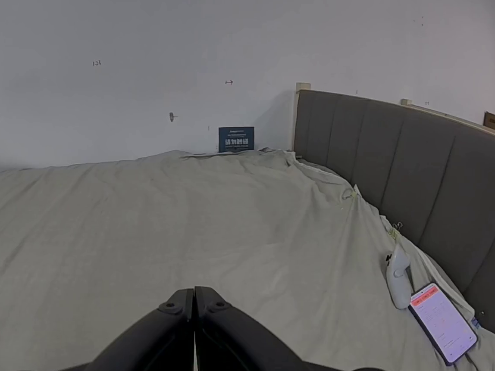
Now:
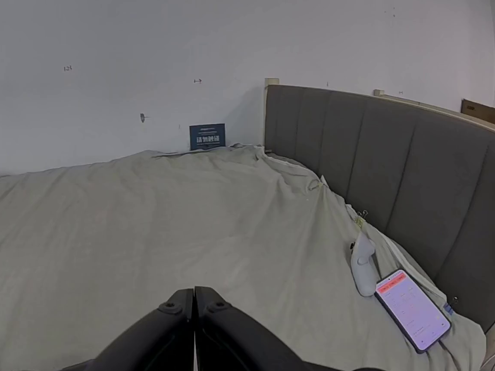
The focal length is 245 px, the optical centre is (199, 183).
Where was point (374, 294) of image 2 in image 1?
[408, 307]
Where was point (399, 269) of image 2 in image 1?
[432, 282]
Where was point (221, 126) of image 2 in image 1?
[250, 129]
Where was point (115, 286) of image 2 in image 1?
[149, 292]
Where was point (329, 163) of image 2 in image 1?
[363, 173]
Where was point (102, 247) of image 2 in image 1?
[134, 250]
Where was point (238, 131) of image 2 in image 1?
[267, 135]
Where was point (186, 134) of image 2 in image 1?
[214, 136]
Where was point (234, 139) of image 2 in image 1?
[263, 143]
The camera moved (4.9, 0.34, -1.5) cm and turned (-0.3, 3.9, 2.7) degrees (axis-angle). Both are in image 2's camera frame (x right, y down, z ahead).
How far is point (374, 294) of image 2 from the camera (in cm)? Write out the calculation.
Same point in image 1: (408, 307)
Lens distortion: too large to triangulate
Estimated depth ≈ 33.6 cm
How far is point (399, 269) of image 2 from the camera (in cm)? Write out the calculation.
Same point in image 1: (432, 282)
Lens distortion: too large to triangulate
Estimated depth ≈ 35.1 cm
